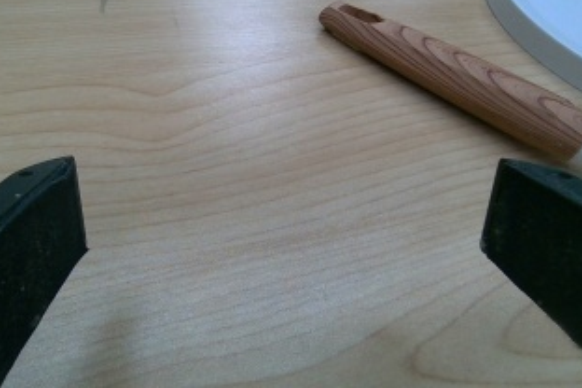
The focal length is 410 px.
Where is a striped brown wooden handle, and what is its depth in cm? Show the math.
Location: (461, 81)
Opposite edges: (452, 100), (473, 57)
Span in the image = √((473 - 452)² + (100 - 57)²) = 48 px
Real span ≈ 1.9 cm
Distance = focal length × real span / span in the image = 410 × 1.9 / 48 = 16.2 cm
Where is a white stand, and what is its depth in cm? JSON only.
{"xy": [564, 15], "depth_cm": 20.1}
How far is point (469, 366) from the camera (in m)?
0.105
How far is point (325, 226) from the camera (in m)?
0.130
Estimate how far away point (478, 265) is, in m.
0.124
